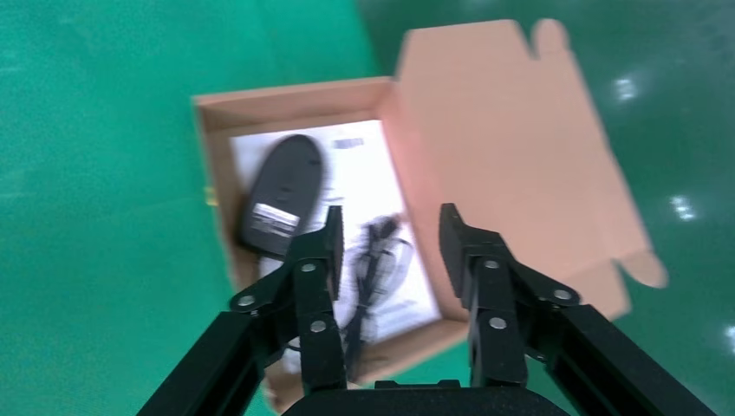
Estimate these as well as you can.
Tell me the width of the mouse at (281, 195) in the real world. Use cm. around 5.3 cm
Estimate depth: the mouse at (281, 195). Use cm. around 30.6 cm
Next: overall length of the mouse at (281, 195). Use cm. around 10.6 cm
